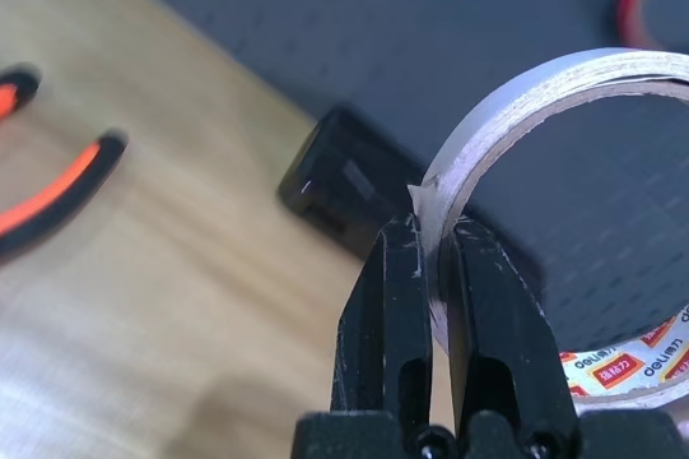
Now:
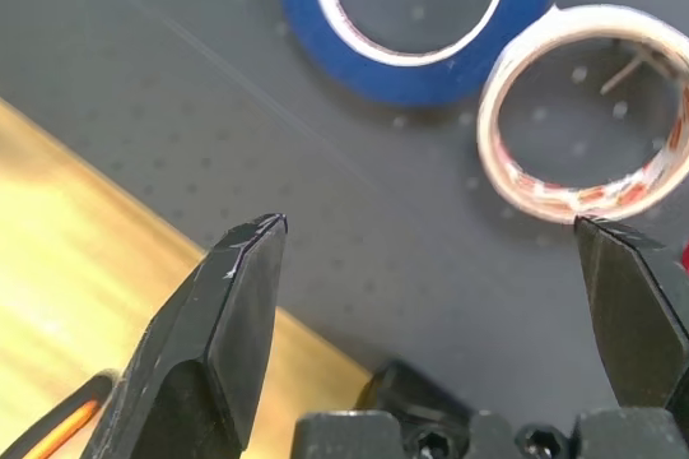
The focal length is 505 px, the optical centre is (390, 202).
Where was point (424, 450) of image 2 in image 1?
on the gripper
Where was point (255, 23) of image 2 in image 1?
out of view
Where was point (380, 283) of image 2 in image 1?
[320, 13]
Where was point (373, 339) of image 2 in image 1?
[315, 81]
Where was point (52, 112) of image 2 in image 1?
out of view
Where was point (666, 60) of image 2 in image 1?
out of view
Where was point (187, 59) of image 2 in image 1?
out of view
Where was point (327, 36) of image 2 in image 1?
out of view
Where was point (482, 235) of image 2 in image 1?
out of view
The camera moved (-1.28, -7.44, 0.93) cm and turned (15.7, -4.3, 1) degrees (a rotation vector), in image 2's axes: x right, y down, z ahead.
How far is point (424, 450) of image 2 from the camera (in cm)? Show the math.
In image 1: it moves with the camera, so can't triangulate
Depth by eye ≈ 6.0 cm
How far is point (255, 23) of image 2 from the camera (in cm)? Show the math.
In image 1: out of view, so can't triangulate
Depth by eye ≈ 25.2 cm
